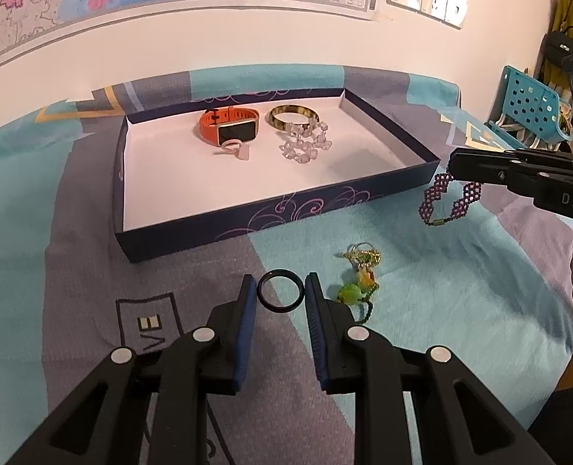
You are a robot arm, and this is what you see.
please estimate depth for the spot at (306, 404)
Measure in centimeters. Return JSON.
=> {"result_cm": 12.7}
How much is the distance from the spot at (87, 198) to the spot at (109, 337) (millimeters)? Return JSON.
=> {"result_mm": 138}
